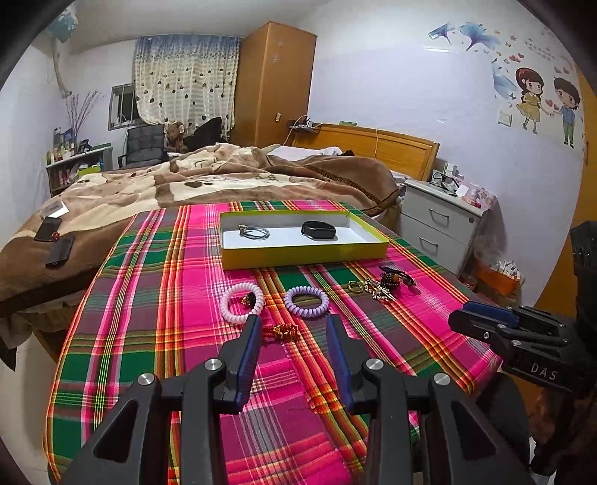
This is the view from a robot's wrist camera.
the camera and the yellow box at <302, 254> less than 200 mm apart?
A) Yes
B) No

B

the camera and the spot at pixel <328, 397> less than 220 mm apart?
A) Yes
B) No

A

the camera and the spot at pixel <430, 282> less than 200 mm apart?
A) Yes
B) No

B

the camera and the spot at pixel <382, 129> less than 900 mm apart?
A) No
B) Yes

A

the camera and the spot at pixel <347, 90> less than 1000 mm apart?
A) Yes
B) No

B

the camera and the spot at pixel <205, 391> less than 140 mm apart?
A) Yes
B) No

A

